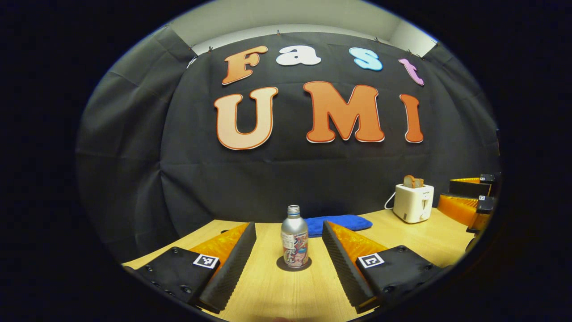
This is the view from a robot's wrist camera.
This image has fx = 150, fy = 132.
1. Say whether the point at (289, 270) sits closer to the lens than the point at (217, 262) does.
no
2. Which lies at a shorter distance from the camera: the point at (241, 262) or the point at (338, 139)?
the point at (241, 262)
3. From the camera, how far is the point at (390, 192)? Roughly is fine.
575 millimetres
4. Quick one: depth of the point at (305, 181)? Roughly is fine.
596 millimetres
